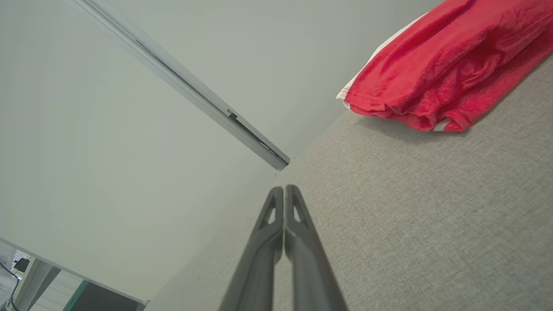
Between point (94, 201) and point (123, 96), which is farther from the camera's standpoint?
point (94, 201)

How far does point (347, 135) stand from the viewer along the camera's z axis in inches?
13.89

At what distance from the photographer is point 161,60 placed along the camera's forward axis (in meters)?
0.68

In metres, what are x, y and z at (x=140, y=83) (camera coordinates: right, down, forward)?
(-0.404, -0.212, 0.695)

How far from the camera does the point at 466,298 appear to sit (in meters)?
0.12

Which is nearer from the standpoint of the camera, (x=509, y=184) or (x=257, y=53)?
(x=509, y=184)

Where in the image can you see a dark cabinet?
(97, 307)

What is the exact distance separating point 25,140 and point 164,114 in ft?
1.58

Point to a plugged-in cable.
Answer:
(18, 283)

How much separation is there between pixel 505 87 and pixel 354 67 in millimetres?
542

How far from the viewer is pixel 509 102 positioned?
0.19 m

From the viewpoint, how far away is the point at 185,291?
42.3cm

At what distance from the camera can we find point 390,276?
6.39 inches

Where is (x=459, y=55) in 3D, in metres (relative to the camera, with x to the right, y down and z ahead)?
(0.153, -0.085, 0.194)

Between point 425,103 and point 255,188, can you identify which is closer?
point 425,103

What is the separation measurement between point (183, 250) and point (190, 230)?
0.12 meters

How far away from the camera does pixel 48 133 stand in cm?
73.3

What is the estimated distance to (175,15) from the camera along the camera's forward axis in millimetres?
628

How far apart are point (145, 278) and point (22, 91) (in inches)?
33.21
